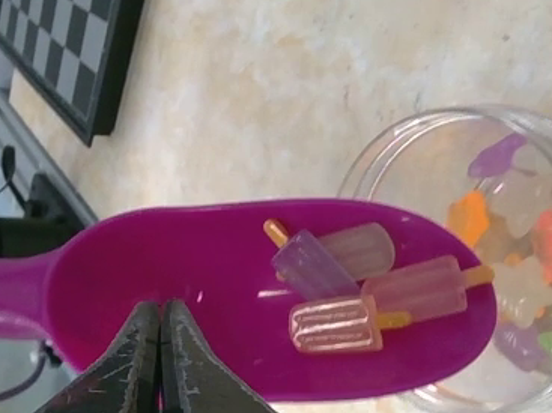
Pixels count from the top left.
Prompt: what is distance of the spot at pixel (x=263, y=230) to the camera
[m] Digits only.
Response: 0.181

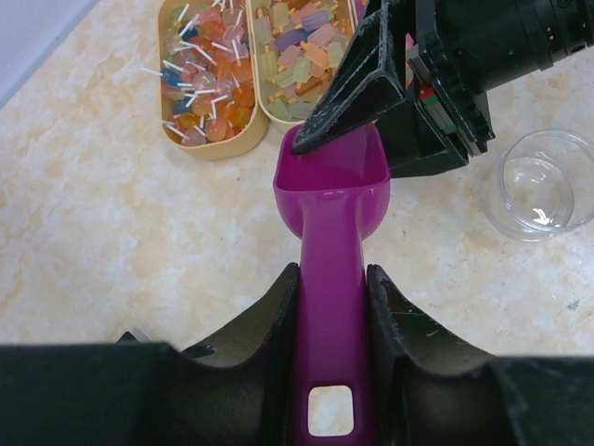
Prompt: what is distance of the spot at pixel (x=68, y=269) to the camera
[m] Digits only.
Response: 0.452

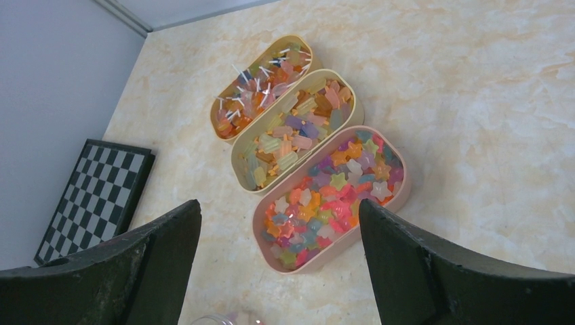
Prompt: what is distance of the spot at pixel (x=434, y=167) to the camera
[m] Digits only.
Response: 0.312

